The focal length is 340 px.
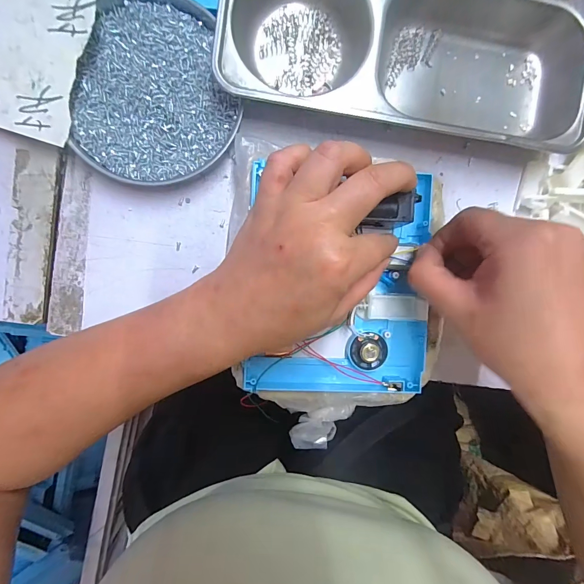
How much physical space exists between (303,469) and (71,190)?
0.315 metres

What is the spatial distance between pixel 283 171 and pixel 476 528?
61.6 centimetres

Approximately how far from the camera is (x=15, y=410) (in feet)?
0.654

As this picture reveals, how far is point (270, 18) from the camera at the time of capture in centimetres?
26.7

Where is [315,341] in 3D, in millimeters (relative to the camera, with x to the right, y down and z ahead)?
(18, 37, 262)

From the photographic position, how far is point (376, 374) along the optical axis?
26.1 centimetres

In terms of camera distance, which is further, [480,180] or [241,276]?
[480,180]

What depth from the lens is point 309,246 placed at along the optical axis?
0.177 meters

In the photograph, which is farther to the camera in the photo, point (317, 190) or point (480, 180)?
point (480, 180)

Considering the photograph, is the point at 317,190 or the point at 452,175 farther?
the point at 452,175

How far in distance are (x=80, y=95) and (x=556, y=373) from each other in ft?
1.152

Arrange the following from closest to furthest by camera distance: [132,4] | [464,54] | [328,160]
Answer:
1. [328,160]
2. [132,4]
3. [464,54]

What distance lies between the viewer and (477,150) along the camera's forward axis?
29.1cm

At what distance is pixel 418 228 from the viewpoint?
0.259 metres

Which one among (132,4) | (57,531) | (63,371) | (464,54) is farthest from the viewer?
(57,531)

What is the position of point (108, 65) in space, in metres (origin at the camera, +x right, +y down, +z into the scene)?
(-0.137, -0.169, 0.256)

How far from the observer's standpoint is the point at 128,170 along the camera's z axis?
0.858ft

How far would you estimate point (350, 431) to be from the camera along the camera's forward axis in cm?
34.6

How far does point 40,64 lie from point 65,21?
34mm

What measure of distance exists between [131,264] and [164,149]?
9.5 cm

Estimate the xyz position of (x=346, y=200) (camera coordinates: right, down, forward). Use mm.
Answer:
(28, -48, 178)

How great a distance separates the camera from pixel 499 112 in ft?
0.945

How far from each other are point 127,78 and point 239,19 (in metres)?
0.093
